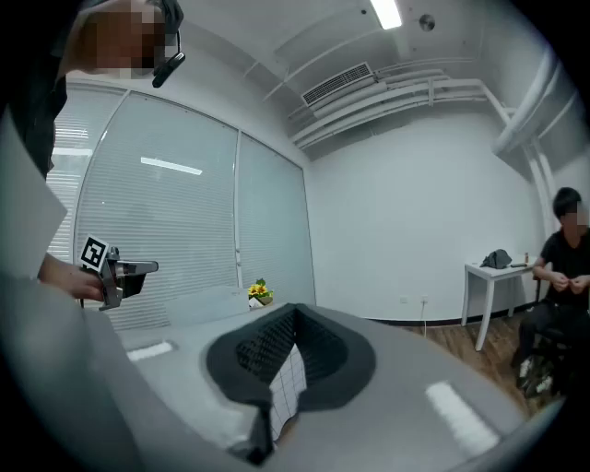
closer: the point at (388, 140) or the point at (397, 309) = the point at (397, 309)
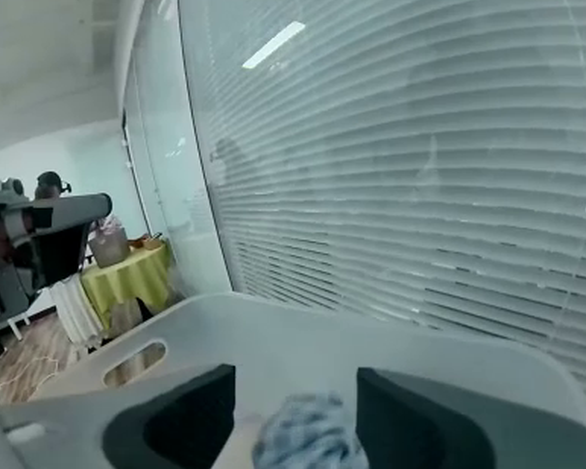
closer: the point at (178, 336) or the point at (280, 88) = the point at (178, 336)
